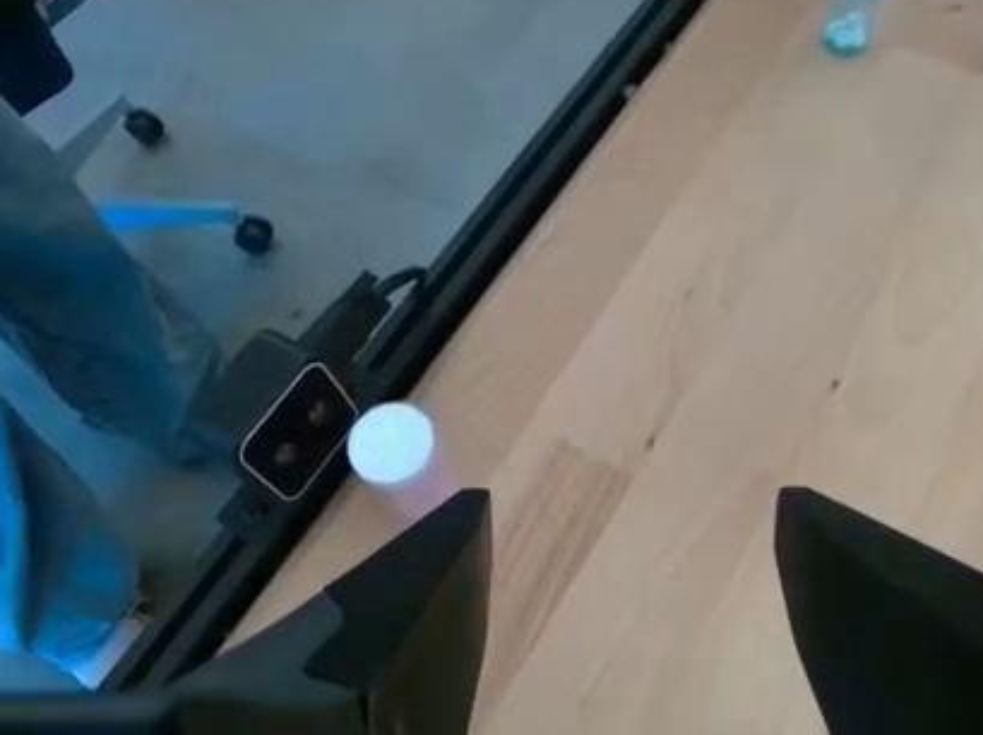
<question>Horizontal alignment with the small whitish medicine bottle near (392, 438) requires moving which way, left or right?</question>
<answer>left</answer>
<question>How far forward until the jaws are level with the small whitish medicine bottle near (392, 438)? Give it in centimeters. Number only.</question>
<answer>12.5</answer>
